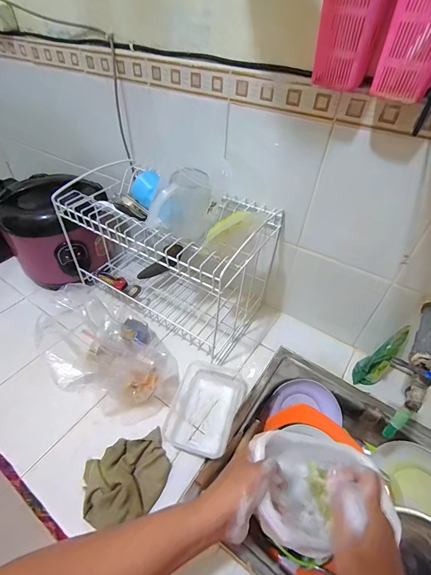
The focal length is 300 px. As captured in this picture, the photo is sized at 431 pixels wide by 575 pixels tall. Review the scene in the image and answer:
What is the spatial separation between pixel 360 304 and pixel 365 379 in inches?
6.67

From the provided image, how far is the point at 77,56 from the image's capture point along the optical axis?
677 millimetres

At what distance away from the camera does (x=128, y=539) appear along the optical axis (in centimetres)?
29.9

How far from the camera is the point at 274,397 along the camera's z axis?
0.665 m

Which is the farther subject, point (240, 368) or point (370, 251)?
point (240, 368)

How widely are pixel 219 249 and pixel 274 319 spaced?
290mm

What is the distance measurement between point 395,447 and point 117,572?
1.854 ft

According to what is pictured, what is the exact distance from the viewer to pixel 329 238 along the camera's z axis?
0.618m

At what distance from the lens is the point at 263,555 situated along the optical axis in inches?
18.39

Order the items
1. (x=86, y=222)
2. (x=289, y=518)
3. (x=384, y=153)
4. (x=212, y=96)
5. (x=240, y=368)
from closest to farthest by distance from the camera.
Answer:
(x=289, y=518) → (x=384, y=153) → (x=212, y=96) → (x=86, y=222) → (x=240, y=368)

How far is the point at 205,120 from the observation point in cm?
59.6

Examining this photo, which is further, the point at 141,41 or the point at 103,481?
the point at 141,41

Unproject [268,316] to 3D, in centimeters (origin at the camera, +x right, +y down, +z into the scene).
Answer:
(14.4, 7.9, 80.7)

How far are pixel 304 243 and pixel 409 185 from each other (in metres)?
0.219

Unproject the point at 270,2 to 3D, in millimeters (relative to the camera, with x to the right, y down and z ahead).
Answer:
(94, -489, 506)

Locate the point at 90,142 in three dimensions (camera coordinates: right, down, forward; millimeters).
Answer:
(-430, -499, 1014)

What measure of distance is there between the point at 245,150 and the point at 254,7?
222 mm

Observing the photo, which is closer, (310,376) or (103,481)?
(103,481)

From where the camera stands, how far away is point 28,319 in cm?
85.6

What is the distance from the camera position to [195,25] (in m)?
0.513

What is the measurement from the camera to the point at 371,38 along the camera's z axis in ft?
1.186

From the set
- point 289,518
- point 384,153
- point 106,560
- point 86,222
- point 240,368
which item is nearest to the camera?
point 106,560

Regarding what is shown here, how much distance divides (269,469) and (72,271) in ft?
2.218
